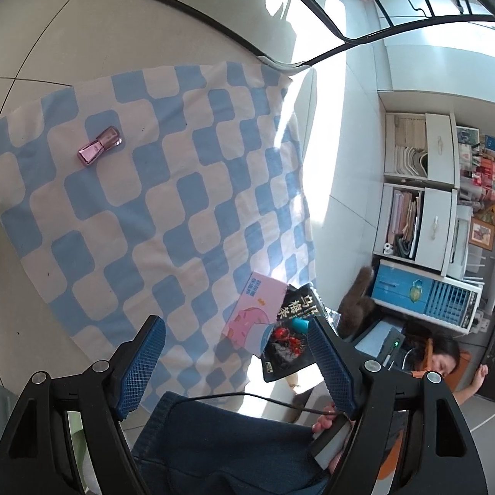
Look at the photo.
For the pink bottle and the pink box, which is farther from the camera? The pink box
I'm wondering how far the pink box at (256, 314) is from the pink bottle at (101, 145). About 0.370 m
How long is the pink box please? About 0.146 m
